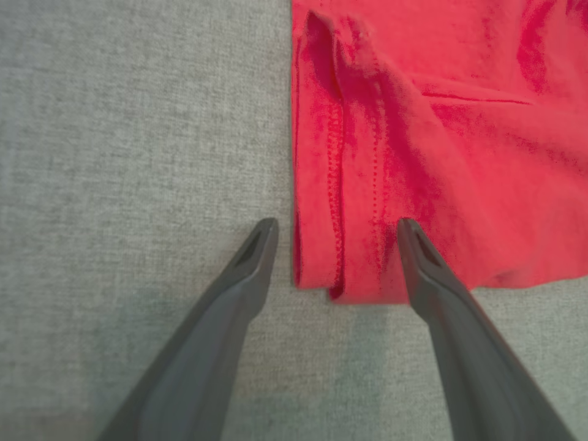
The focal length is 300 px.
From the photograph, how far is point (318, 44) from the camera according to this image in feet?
0.39

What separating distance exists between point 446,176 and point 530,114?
0.206ft

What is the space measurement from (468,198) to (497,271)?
3.3cm

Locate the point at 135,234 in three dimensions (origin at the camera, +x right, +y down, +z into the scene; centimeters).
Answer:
(-4.8, 0.4, 9.6)

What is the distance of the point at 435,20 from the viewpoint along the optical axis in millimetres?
134

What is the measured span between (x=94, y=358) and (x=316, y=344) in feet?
0.22

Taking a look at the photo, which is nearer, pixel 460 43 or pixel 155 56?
pixel 155 56

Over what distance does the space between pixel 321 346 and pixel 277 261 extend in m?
0.03

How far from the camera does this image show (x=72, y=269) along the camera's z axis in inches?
3.58

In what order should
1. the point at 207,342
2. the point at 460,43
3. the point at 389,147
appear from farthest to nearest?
the point at 460,43
the point at 389,147
the point at 207,342

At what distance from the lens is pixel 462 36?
0.446 ft

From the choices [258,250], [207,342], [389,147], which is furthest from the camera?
[389,147]

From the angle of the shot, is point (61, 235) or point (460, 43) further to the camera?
point (460, 43)

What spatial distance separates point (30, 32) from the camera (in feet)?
0.32

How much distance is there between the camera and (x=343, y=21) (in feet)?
0.38

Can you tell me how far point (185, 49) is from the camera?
108mm

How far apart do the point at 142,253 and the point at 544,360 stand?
6.87 inches

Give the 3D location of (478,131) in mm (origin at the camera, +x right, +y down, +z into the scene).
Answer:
(84, -41, 125)

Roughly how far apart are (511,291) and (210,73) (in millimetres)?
155

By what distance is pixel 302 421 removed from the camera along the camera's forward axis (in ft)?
0.33

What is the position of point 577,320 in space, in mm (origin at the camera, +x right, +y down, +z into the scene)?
(142, 51, 131)

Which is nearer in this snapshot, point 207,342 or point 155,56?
point 207,342

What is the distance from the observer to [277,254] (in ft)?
0.34
